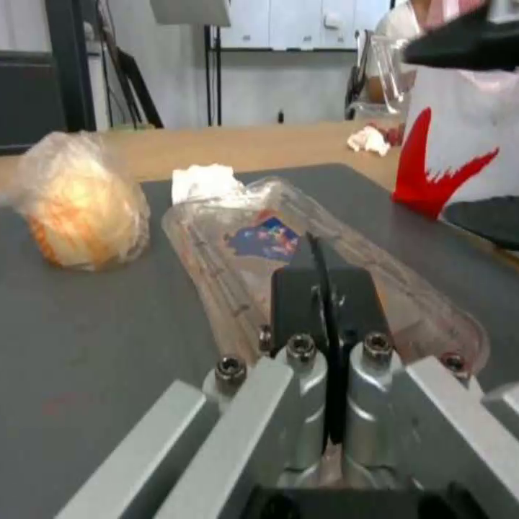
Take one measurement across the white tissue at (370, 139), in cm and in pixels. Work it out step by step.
True size: about 6.3 cm
Edges: (350, 136), (387, 143)
Apparent size = sqrt((387 - 350)^2 + (143 - 136)^2) = 38 px
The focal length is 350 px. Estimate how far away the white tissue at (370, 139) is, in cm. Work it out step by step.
Distance from the camera = focal length * true size / apparent size = 350 * 6.3 / 38 = 58.0 cm
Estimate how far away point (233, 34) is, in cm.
251.0
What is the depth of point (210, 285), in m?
0.25
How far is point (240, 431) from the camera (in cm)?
7.0
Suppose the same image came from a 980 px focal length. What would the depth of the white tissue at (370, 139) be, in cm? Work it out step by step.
Distance from the camera = focal length * true size / apparent size = 980 * 6.3 / 38 = 162.5 cm
